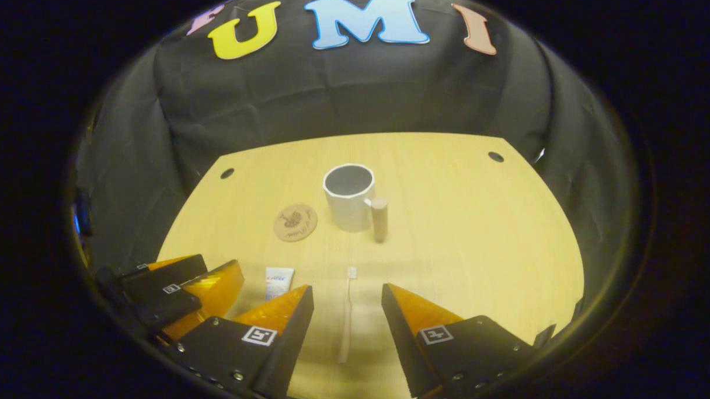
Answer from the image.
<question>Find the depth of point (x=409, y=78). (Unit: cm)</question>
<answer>That's 44.7 cm.</answer>
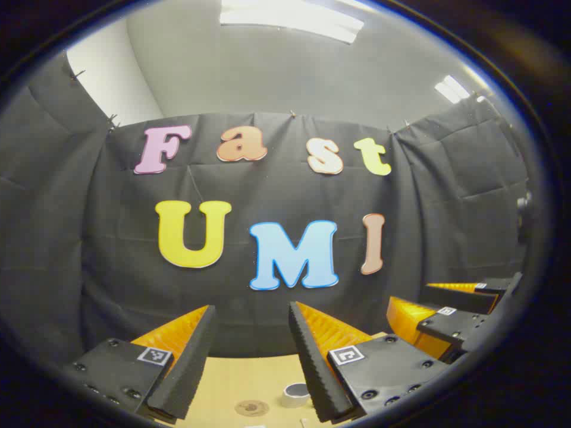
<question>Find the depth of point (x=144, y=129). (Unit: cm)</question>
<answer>That's 71.2 cm.</answer>
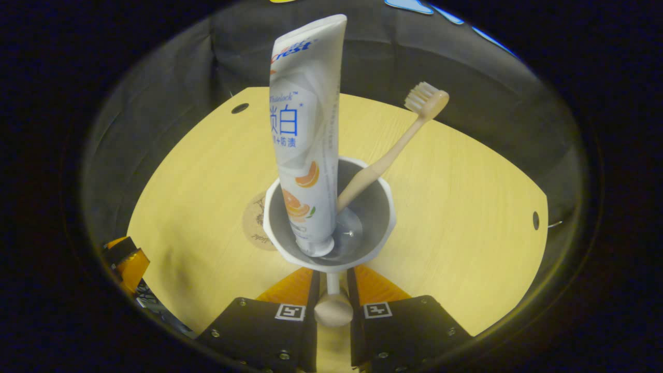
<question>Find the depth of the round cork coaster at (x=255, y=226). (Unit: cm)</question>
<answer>That's 21.6 cm.</answer>
